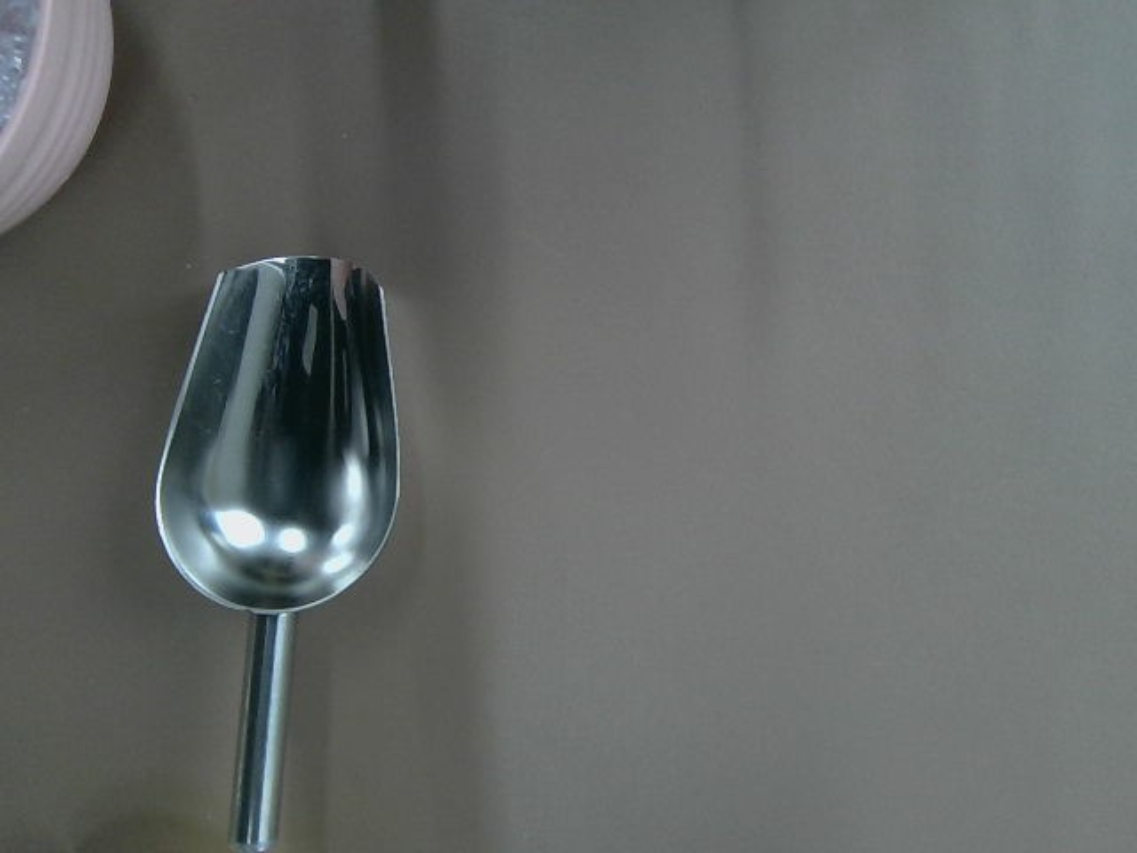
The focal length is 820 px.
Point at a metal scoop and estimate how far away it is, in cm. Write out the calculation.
Position in the image: (278, 475)
Endpoints: (277, 258), (277, 814)
Size in the image = 814 − 258 = 556 px
Real size ≈ 23.1 cm
Depth = focal length × real size ÷ size in the image = 820 × 23.1 ÷ 556 = 34.1 cm
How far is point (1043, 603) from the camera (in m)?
0.367
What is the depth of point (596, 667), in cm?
37.4
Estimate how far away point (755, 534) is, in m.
0.368
